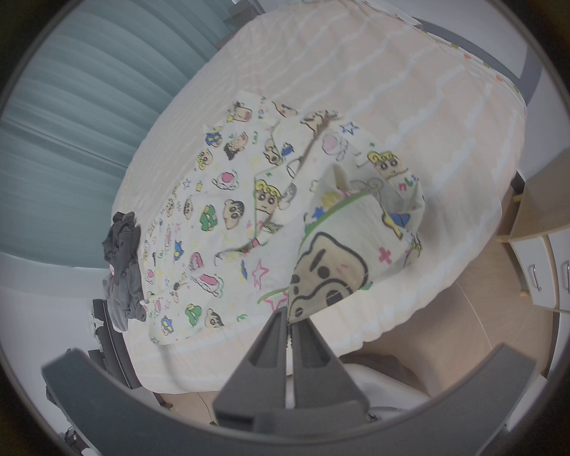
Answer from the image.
Seen from the camera, which is farther off, the point at <161, 215> or the point at <205, 345>?
=> the point at <161, 215>
how far apart the point at <169, 276> and the point at <194, 109>
=> 56 centimetres
Which one is closer to the lens, the point at <194, 109> or the point at <207, 226>, in this image?
=> the point at <207, 226>
Which one is closer up, the point at <218, 285> or the point at <169, 276>?
=> the point at <218, 285>
